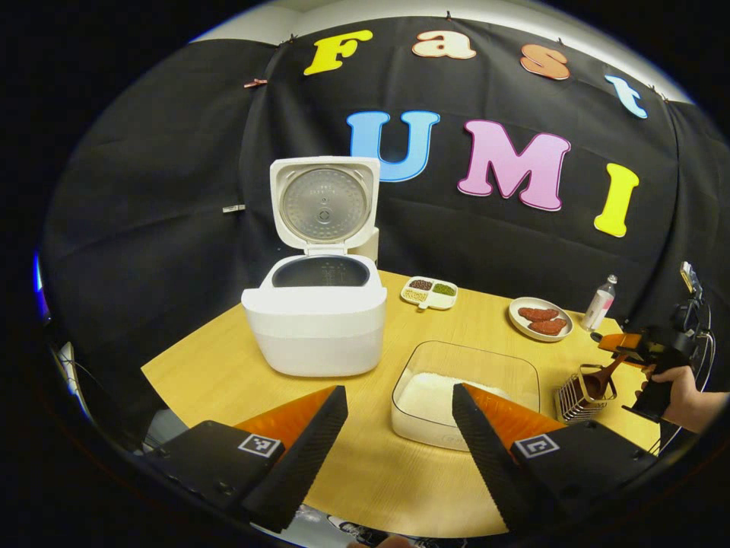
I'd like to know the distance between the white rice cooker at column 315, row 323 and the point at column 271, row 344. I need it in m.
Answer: 0.095
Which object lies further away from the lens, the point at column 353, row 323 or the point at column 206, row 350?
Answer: point at column 206, row 350
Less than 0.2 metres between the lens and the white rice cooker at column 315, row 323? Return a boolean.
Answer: false
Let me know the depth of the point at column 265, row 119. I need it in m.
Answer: 0.814
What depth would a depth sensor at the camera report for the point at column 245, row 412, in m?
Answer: 0.321
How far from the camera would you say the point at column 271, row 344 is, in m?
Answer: 0.348
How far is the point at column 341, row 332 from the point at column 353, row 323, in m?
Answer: 0.025
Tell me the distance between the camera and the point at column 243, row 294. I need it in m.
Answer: 0.350
